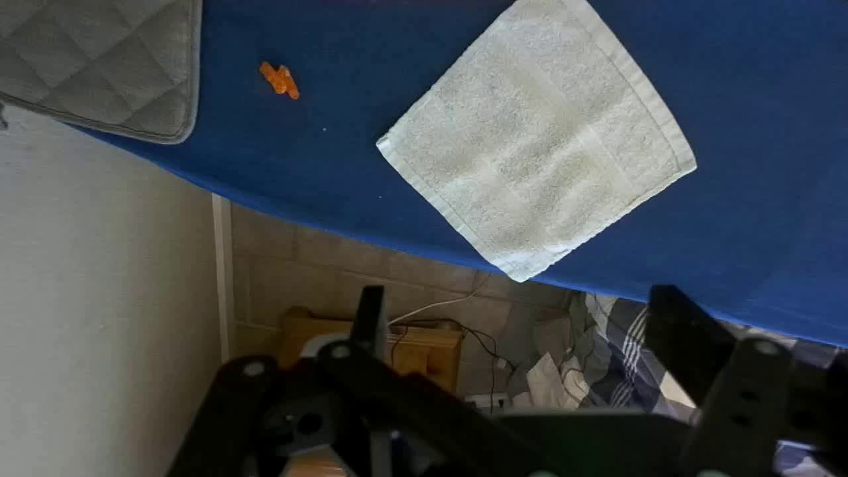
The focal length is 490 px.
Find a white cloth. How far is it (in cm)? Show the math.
Position in the image: (537, 144)
Opposite edges: (444, 216), (634, 61)
Span in pixels = sqrt((634 - 444)^2 + (216 - 61)^2) = 245 px
Actual span ≈ 23.1 cm
Depth = focal length * actual span / span in pixels = 490 * 23.1 / 245 = 46.2 cm
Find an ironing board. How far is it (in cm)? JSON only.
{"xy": [737, 237], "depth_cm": 52.1}
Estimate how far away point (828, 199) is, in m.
0.500
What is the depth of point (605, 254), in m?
0.532
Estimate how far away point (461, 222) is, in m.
0.519
